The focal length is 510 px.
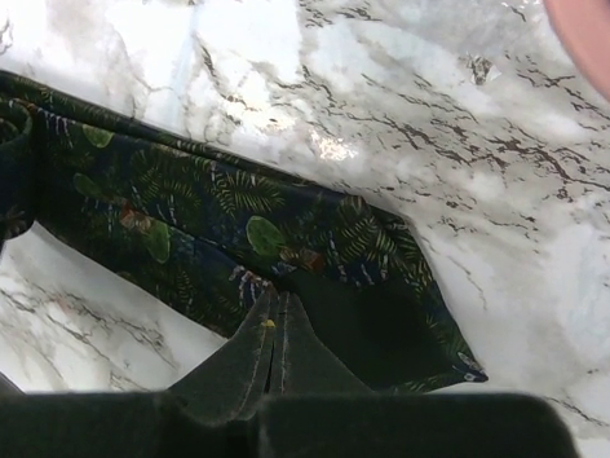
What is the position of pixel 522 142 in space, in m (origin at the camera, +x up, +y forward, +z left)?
(0.023, 0.137, -0.059)

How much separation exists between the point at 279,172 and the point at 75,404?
14.2 centimetres

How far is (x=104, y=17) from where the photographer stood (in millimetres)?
194

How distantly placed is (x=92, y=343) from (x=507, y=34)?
0.771 feet

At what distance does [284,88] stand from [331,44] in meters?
0.02

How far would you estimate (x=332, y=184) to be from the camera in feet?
0.55

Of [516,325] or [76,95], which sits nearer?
[516,325]

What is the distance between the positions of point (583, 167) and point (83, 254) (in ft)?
0.66

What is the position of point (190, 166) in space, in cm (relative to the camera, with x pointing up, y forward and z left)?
(2.2, 17.6, 4.0)

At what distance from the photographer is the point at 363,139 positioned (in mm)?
158

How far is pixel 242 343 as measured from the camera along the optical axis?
0.10 m

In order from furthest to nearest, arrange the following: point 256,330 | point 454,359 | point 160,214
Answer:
1. point 160,214
2. point 454,359
3. point 256,330

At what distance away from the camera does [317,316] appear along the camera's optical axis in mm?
173

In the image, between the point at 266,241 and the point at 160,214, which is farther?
the point at 160,214

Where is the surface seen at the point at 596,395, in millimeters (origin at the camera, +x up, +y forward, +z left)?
(-49, 147, -85)

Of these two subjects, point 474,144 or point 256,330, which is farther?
point 474,144

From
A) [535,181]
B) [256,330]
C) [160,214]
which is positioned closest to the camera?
[256,330]

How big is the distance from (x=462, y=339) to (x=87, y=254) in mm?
166

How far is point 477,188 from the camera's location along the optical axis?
0.15 meters

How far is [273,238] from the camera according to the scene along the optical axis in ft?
0.56

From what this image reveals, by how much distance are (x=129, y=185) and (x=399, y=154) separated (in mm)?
107

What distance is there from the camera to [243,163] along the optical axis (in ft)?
0.57

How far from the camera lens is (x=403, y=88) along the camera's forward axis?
14.8 cm
